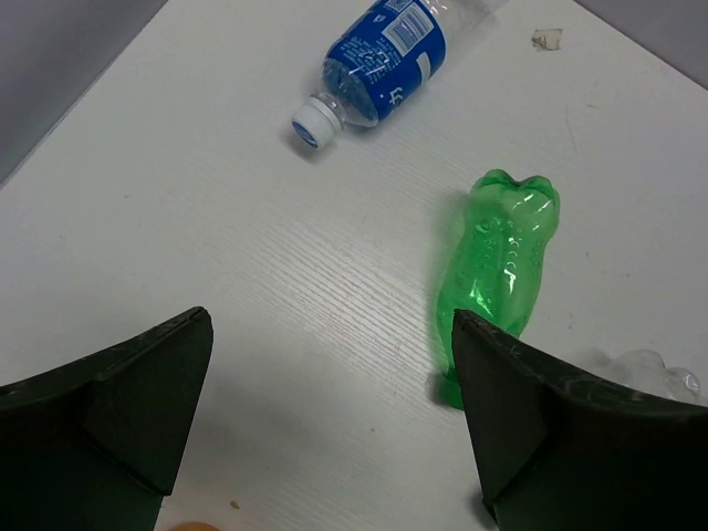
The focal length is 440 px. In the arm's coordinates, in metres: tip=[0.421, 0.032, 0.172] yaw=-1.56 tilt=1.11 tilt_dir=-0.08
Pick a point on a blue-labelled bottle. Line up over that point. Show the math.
Blue-labelled bottle: at (392, 50)
Where the gripper would land: (300, 342)
Gap right in the image ~ 0.050 m
Gap up in the image ~ 0.184 m
Image right, in the arm's axes = (cos(yaw), sin(yaw)) = (cos(-1.56), sin(-1.56)) = (0.011, -1.000)
Image up, in the arm's axes = (-sin(yaw), cos(yaw)) = (1.000, 0.011)
Move = gap right * image right + gap up * image up = 0.050 * (0.011, -1.000) + 0.184 * (1.000, 0.011) = (0.185, -0.048) m
Goal = tip + move = (0.421, 0.032) + (0.185, -0.048) = (0.606, -0.016) m
Length of the move = sqrt(0.185**2 + (-0.048)**2) = 0.191 m
Lined up already (within 0.02 m)? 0.191 >= 0.02, so no
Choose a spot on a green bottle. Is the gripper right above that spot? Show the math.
Green bottle: at (492, 277)
Where the gripper would land: (300, 342)
Gap right in the image ~ 0.115 m
Gap up in the image ~ 0.039 m
Image right, in the arm's axes = (cos(yaw), sin(yaw)) = (cos(-1.56), sin(-1.56)) = (0.011, -1.000)
Image up, in the arm's axes = (-sin(yaw), cos(yaw)) = (1.000, 0.011)
Move = gap right * image right + gap up * image up = 0.115 * (0.011, -1.000) + 0.039 * (1.000, 0.011) = (0.040, -0.115) m
Goal = tip + move = (0.421, 0.032) + (0.040, -0.115) = (0.461, -0.083) m
Length of the move = sqrt(0.040**2 + (-0.115)**2) = 0.122 m
Lined up (within 0.02 m)? 0.122 >= 0.02, so no
